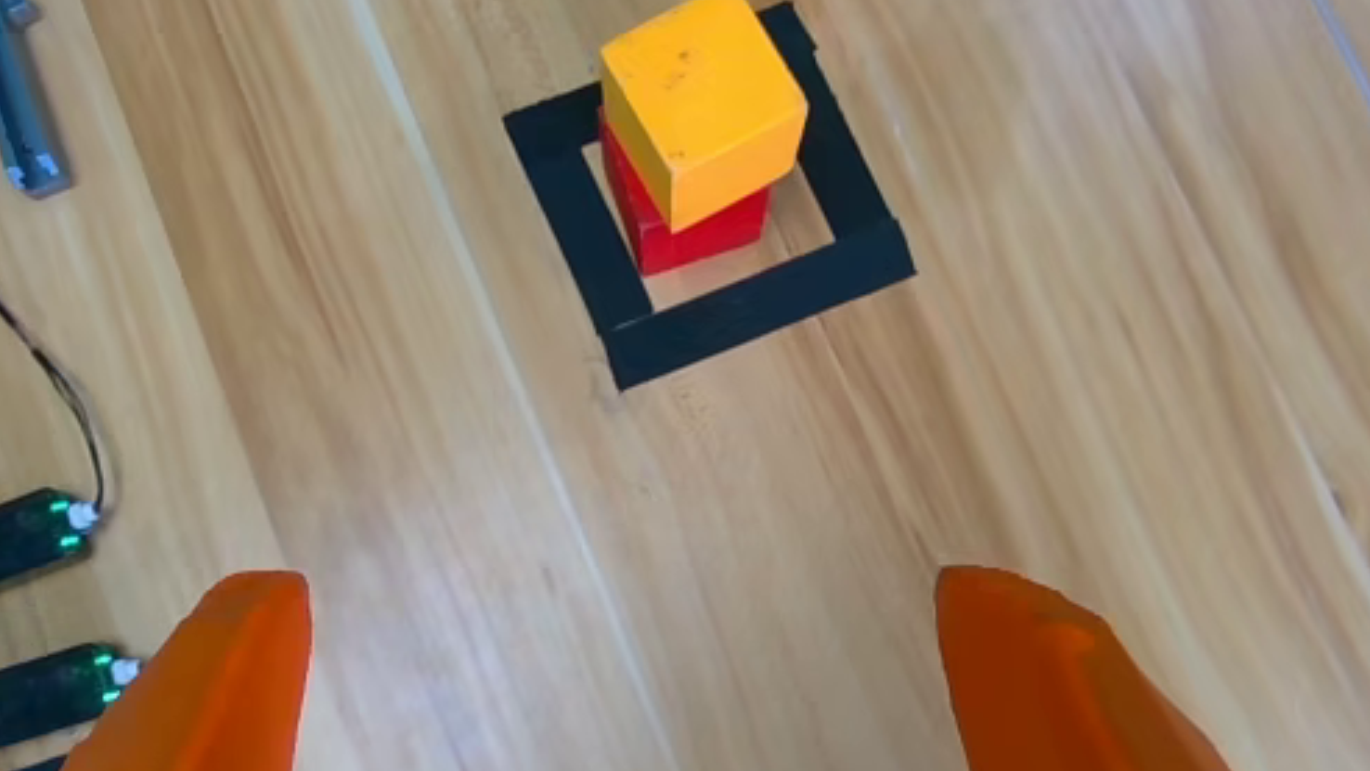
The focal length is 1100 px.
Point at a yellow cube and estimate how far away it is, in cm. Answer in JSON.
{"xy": [703, 93], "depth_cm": 27.5}
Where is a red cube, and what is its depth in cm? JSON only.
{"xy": [733, 229], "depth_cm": 33.5}
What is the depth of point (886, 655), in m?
0.33
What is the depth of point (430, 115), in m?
0.36
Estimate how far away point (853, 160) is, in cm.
35.2
